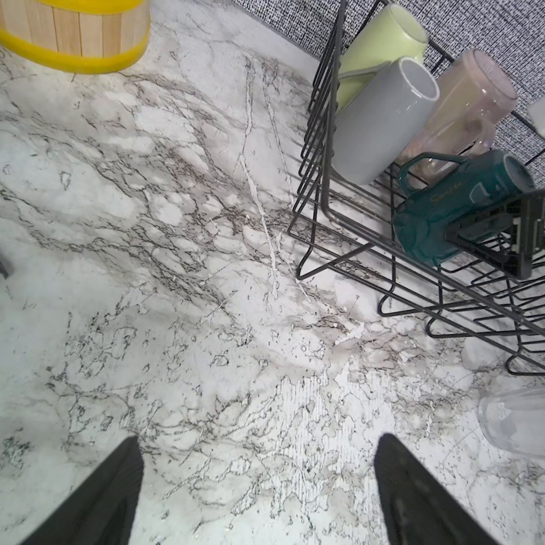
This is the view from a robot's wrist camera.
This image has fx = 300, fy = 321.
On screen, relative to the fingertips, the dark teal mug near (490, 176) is higher.
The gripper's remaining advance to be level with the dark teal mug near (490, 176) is 23.5 cm.
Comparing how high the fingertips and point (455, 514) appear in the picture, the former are higher.
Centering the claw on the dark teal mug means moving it 22.4 cm right and 3.8 cm up.
